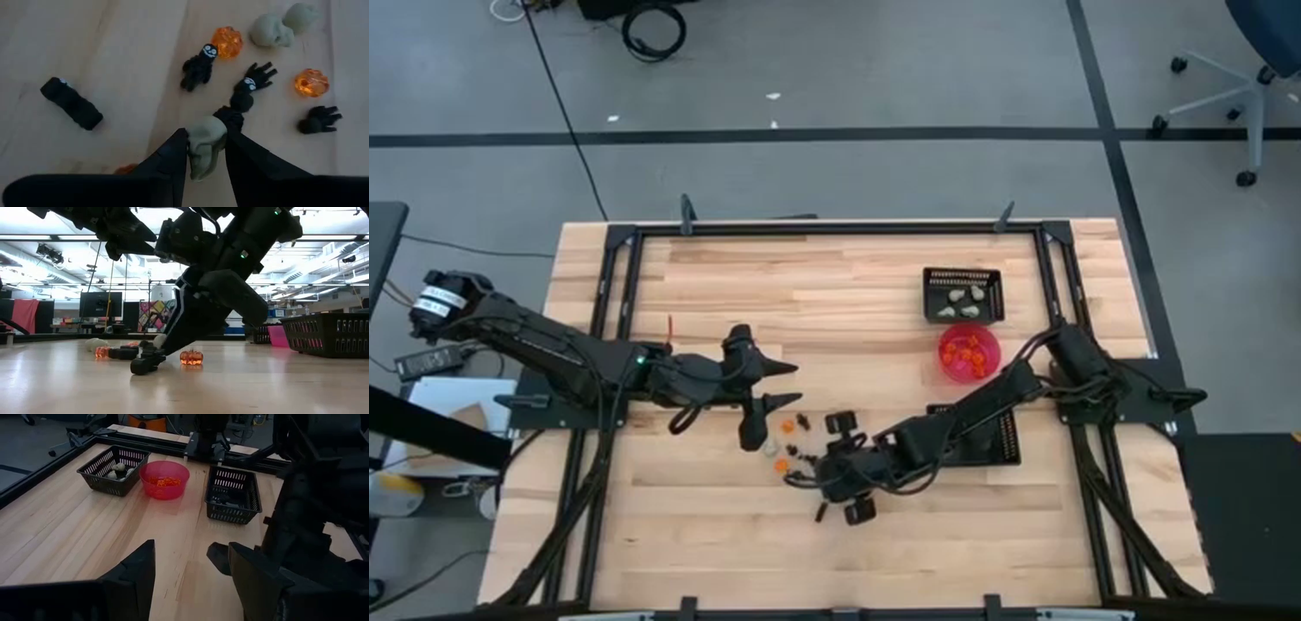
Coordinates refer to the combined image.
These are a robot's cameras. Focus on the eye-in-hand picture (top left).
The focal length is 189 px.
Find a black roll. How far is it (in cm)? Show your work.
Pixel: (73, 103)
Endpoints: (46, 82), (97, 123)
Span in pixels = √((97 - 46)² + (123 - 82)²) = 65 px
Actual span ≈ 3.4 cm
Depth = focal length · actual span / span in pixels = 189 · 3.4 / 65 = 9.9 cm
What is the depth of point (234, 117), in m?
0.113
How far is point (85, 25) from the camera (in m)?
0.117
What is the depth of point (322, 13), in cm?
17.9
